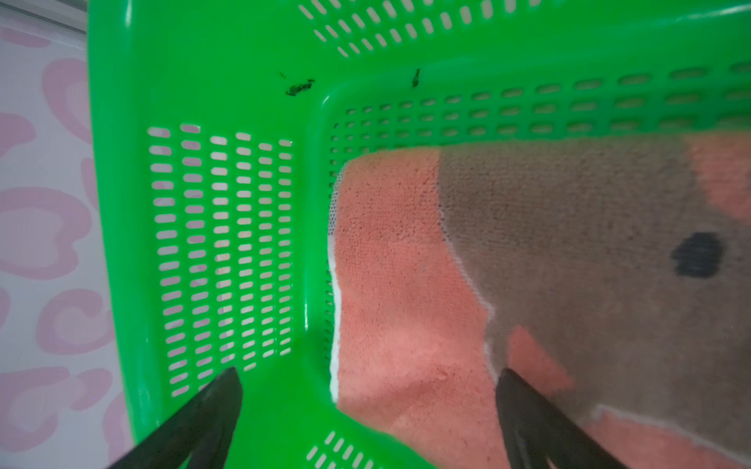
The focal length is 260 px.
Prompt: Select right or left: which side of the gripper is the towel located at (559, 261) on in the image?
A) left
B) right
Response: B

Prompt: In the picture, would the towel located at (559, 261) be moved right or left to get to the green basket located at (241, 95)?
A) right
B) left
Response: B

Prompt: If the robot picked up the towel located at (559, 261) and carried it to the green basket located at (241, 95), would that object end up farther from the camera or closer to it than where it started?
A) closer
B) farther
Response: B

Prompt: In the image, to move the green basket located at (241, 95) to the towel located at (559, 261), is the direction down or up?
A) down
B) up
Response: A

